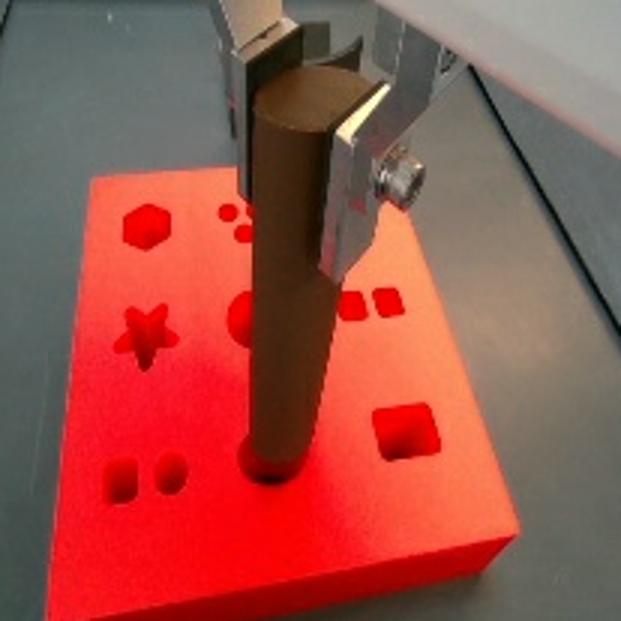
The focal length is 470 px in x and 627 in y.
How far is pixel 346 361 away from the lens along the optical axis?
279mm

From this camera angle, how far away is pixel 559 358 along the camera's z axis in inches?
14.44

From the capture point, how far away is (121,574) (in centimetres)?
20.7

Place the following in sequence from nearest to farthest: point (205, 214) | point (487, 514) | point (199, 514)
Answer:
1. point (199, 514)
2. point (487, 514)
3. point (205, 214)

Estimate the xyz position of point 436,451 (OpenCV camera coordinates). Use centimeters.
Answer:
(6.9, 5.8, 26.6)

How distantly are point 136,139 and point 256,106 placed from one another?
35.1 centimetres

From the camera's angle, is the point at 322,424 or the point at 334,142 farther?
the point at 322,424

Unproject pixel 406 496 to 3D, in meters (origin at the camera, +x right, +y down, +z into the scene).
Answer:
(0.049, 0.071, 0.244)

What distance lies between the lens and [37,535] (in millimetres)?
254

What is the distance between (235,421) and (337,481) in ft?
0.192

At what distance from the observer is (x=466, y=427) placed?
269 mm

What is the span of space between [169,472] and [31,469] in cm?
9.8

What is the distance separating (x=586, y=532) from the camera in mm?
301

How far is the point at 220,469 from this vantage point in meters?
0.238

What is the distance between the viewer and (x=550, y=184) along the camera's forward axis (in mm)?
456

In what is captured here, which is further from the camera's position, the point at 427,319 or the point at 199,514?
the point at 427,319

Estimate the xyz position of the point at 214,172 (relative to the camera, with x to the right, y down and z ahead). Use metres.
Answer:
(-0.072, -0.077, 0.347)

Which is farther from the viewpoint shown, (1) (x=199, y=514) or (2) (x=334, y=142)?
(1) (x=199, y=514)

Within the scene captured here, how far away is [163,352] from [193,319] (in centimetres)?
2.4

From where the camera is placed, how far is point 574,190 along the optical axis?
1.437 ft

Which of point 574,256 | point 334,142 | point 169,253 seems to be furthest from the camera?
point 574,256

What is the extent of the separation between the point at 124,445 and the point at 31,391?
0.351 feet

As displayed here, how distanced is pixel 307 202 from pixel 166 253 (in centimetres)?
19.2
